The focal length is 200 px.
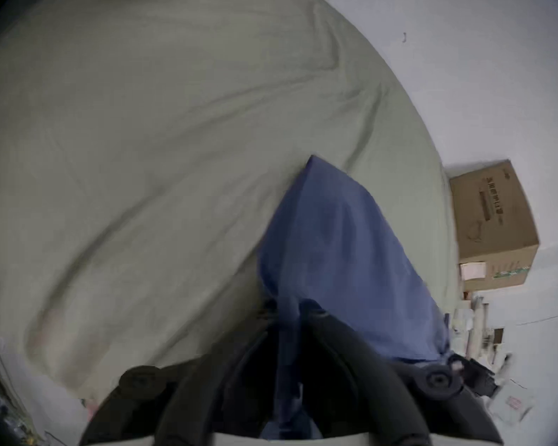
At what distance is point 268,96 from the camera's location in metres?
0.130

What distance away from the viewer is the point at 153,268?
0.071 m

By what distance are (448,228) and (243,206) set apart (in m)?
0.758

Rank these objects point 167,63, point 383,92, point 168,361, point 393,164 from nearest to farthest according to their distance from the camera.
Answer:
point 168,361, point 167,63, point 393,164, point 383,92

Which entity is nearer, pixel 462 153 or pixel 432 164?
pixel 432 164

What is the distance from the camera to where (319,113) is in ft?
0.537

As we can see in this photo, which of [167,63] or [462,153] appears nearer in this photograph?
[167,63]

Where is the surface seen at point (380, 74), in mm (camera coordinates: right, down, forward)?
(272, -408, 404)

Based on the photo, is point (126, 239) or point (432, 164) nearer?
point (126, 239)

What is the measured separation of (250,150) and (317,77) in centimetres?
14.9

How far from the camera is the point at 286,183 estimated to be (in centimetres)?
12.4

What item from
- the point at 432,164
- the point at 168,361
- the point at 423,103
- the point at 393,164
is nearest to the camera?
the point at 168,361

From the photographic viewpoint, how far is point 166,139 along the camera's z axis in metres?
0.083

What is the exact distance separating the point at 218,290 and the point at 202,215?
35 millimetres

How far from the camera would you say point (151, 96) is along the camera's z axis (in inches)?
3.14

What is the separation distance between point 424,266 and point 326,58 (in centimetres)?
35.7

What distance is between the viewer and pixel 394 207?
220 mm

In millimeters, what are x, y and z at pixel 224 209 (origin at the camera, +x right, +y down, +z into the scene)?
(-27, -6, 96)

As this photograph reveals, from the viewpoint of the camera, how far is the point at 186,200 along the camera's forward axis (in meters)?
0.085

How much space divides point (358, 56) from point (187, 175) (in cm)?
48.6

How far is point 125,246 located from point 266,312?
7.1cm

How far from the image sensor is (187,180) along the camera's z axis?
0.087 metres

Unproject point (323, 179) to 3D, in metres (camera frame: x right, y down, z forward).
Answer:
(0.032, -0.031, 0.141)
